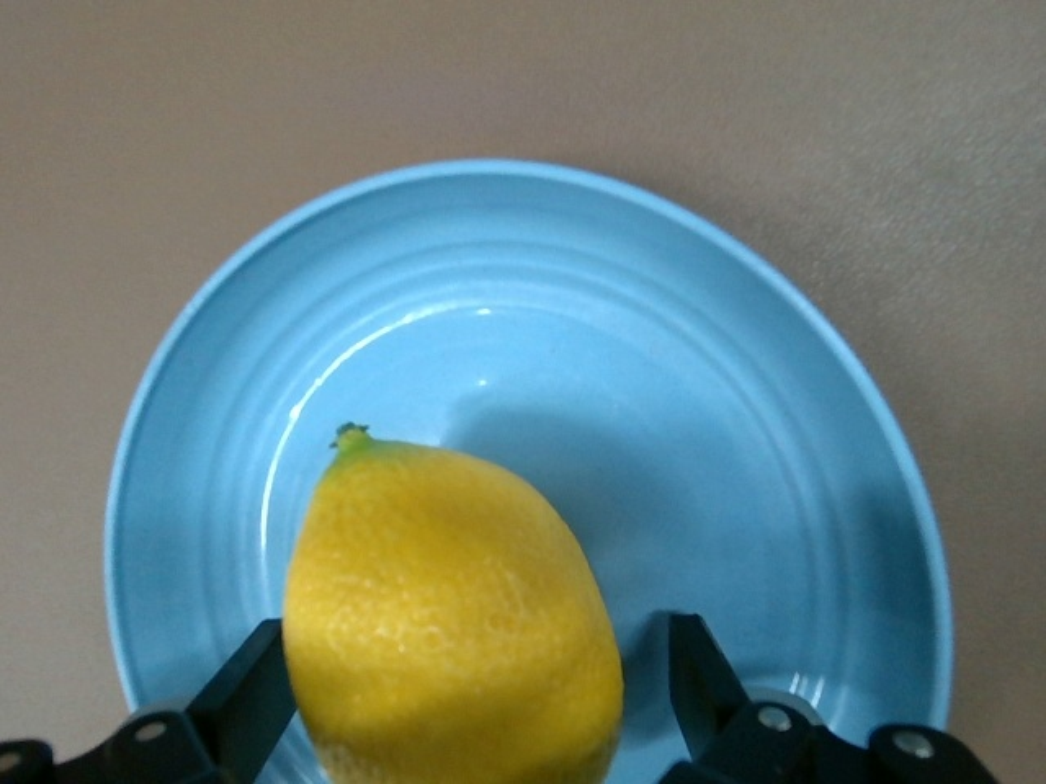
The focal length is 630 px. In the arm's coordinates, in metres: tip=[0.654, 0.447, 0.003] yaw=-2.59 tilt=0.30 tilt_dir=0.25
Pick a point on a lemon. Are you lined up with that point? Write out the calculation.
Lemon: at (450, 621)
Spot straight below the gripper: (485, 624)
Offset right in the picture: about 0.014 m (measured parallel to the ground, though from here the point appears left of the landing spot)
Offset up in the picture: about 0.023 m
Picture right, in the arm's axes = (cos(yaw), sin(yaw)) = (cos(-2.59), sin(-2.59)) = (-0.852, -0.524)
Picture up, in the arm's axes = (-sin(yaw), cos(yaw)) = (0.524, -0.852)
Move = offset right * picture right + offset up * picture up = 0.014 * (-0.852, -0.524) + 0.023 * (0.524, -0.852) = (0.000, -0.027) m
Goal = tip + move = (0.654, 0.447) + (0.000, -0.027) = (0.654, 0.420) m
Distance to move = sqrt(0.000^2 + (-0.027)^2) = 0.027 m
Lined up (within 0.02 m)? 0.027 >= 0.02, so no
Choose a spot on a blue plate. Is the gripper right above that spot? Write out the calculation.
Blue plate: at (687, 410)
Spot straight below the gripper: (485, 624)
Offset right in the picture: about 0.051 m
Offset up in the picture: about 0.056 m
Picture right, in the arm's axes = (cos(yaw), sin(yaw)) = (cos(-2.59), sin(-2.59)) = (-0.852, -0.524)
Picture up, in the arm's axes = (-sin(yaw), cos(yaw)) = (0.524, -0.852)
Move = offset right * picture right + offset up * picture up = 0.051 * (-0.852, -0.524) + 0.056 * (0.524, -0.852) = (-0.014, -0.074) m
Goal = tip + move = (0.654, 0.447) + (-0.014, -0.074) = (0.640, 0.373) m
Distance to move = sqrt((-0.014)^2 + (-0.074)^2) = 0.075 m
Lined up (within 0.02 m)? 0.075 >= 0.02, so no
